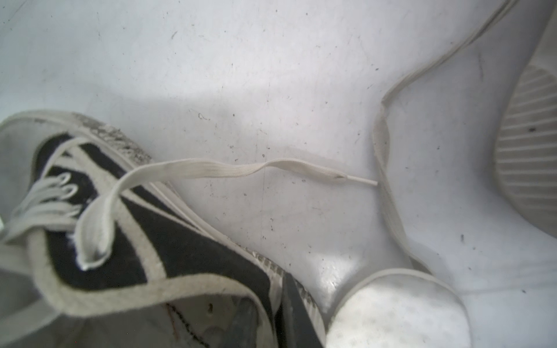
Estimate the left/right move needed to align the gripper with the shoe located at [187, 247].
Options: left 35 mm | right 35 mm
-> left 35 mm
